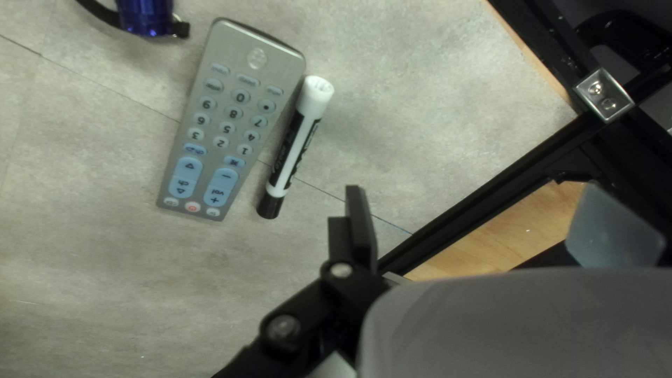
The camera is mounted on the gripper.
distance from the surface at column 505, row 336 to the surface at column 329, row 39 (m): 0.18
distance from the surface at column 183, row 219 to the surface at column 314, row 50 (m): 0.18
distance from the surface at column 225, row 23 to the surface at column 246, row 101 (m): 0.04
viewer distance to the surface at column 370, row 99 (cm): 24
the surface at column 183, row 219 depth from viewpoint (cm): 31
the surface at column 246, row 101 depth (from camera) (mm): 204
